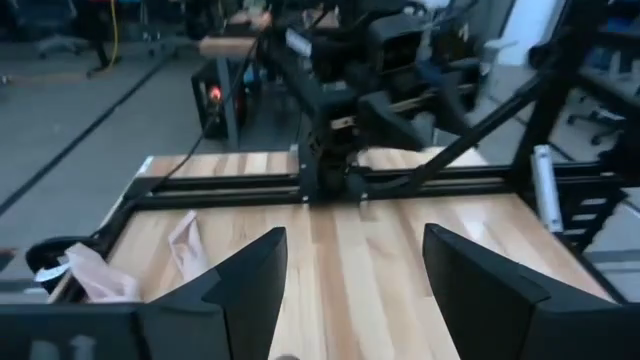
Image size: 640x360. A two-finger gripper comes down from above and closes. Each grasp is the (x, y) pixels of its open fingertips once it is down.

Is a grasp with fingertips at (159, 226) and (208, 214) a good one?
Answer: No

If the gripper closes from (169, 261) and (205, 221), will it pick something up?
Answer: Yes

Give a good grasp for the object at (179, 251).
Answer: [[165, 256], [208, 243]]

